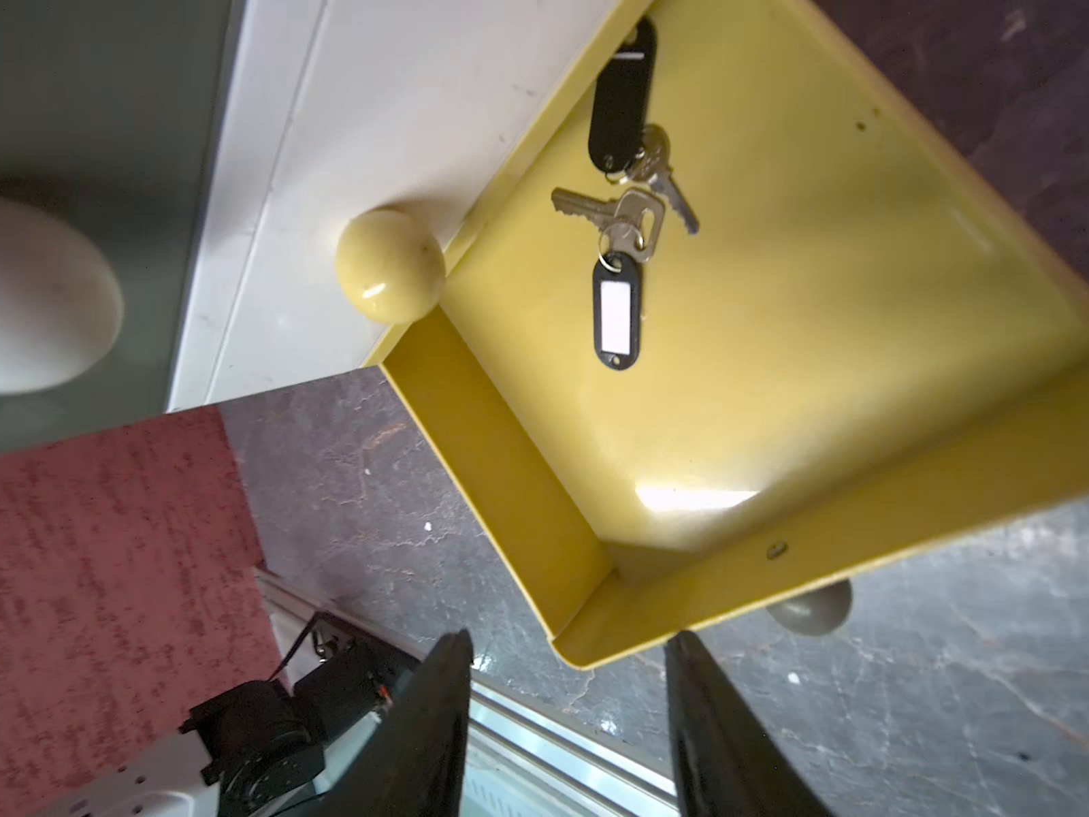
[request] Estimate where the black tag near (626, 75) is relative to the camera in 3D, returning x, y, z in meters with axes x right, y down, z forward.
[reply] (0.024, -0.112, 0.170)
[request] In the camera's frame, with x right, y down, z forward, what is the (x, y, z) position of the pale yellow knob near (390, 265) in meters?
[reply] (-0.044, -0.032, 0.117)
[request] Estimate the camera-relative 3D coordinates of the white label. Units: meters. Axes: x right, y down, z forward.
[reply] (0.024, -0.042, 0.195)
